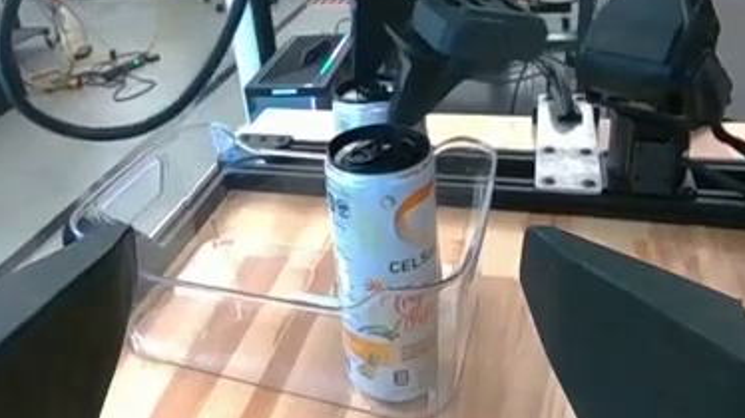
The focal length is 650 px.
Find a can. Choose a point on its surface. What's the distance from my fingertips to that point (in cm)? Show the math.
Where the fingertips would meet: pixel (338, 257), depth ≈ 11.0 cm
Can: pixel (379, 170), depth ≈ 32.4 cm
Forward = object depth - fingertip depth = 32.4 - 11.0 = 21.4 cm
Right of the fingertips ≈ 4.0 cm
Down from the fingertips ≈ -0.6 cm
Total distance = √(forward² + right² + down²) = √(21.4² + 4.0² + (-0.6)²) = 21.8 cm
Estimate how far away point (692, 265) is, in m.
0.45
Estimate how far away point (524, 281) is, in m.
0.11
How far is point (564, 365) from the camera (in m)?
0.09
